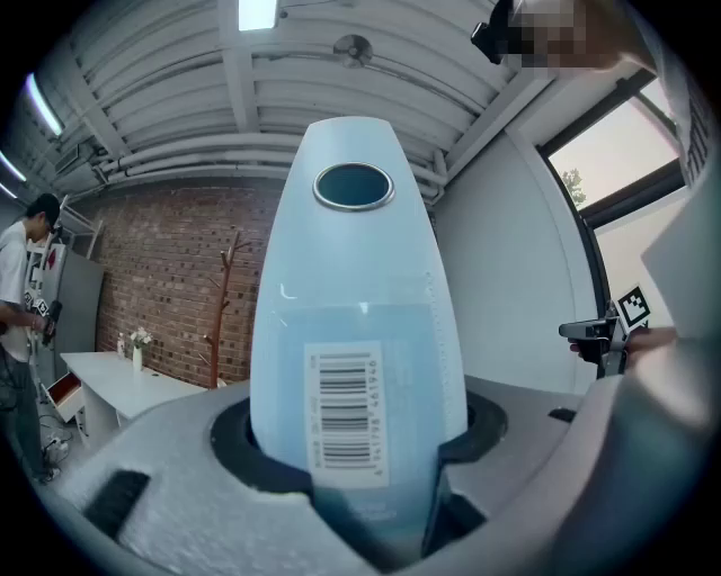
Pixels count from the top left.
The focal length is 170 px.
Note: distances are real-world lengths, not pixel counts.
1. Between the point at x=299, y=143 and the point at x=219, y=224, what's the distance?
Somewhere around 91.6cm.
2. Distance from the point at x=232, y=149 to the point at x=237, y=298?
Around 131.9cm.
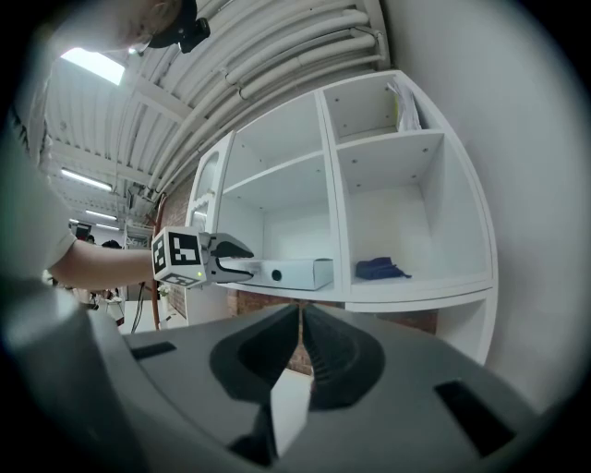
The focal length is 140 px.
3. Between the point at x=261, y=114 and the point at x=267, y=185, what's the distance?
Somewhere around 108.5cm.
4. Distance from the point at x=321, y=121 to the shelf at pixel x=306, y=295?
Around 43.0cm.
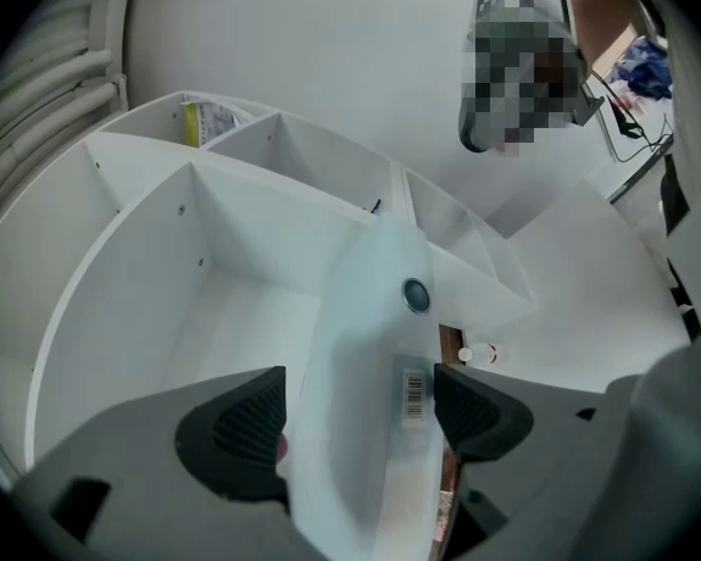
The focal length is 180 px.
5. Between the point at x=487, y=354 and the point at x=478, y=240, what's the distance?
Somewhere around 30.9cm.
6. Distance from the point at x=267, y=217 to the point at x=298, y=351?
Around 24.1cm.
